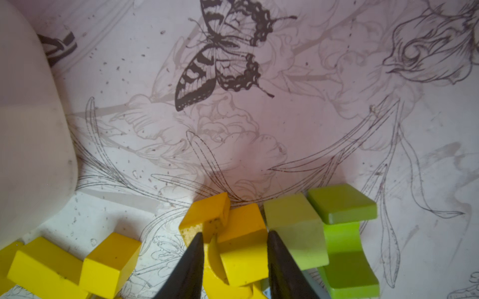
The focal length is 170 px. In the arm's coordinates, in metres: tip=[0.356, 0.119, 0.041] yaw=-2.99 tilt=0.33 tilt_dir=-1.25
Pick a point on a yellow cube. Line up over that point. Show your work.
Yellow cube: at (243, 248)
Where the gripper would land: (236, 242)
Gap right in the picture ~ 0.005 m
Gap up in the picture ~ -0.002 m
Picture right, in the arm's axes = (cos(yaw), sin(yaw)) = (cos(-2.99), sin(-2.99)) = (-0.989, -0.151)
Picture up, in the arm's axes = (-sin(yaw), cos(yaw)) = (0.151, -0.989)
Move = gap right * picture right + gap up * picture up = 0.005 * (-0.989, -0.151) + (-0.002) * (0.151, -0.989) = (-0.005, 0.001) m
New position = tip + move = (0.356, 0.119) + (-0.005, 0.001) = (0.351, 0.120) m
Length of the move = sqrt((-0.005)**2 + 0.001**2) = 0.005 m
Lined up before the move (within 0.02 m)? 0.005 < 0.02, so yes
